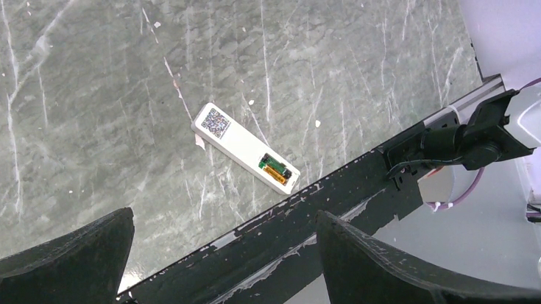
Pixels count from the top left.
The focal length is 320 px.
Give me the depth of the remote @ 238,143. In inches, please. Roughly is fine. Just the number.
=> 15
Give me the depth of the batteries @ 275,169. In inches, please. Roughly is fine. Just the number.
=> 16
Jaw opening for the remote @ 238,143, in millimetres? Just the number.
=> 37
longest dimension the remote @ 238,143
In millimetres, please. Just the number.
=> 148
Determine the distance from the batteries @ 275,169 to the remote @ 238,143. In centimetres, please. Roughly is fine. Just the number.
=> 6
